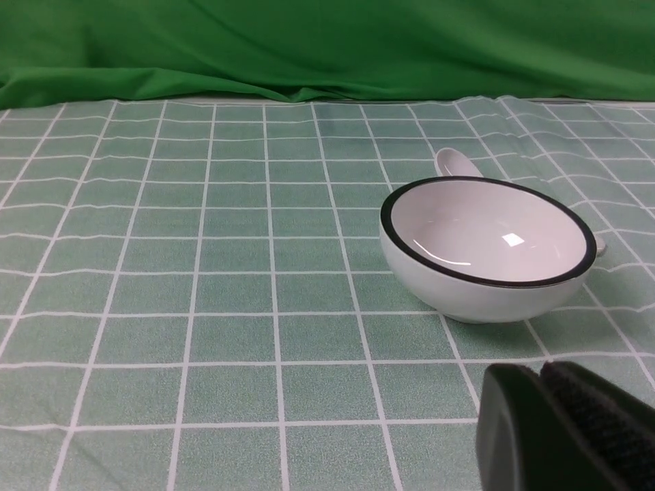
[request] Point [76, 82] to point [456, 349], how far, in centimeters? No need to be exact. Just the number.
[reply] 44
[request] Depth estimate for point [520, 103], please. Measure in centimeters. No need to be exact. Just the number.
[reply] 62
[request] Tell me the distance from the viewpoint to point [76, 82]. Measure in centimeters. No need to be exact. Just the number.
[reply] 57
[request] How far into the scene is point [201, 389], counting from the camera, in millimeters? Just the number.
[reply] 298
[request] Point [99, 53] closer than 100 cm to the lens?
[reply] Yes.
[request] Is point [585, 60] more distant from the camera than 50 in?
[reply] No.
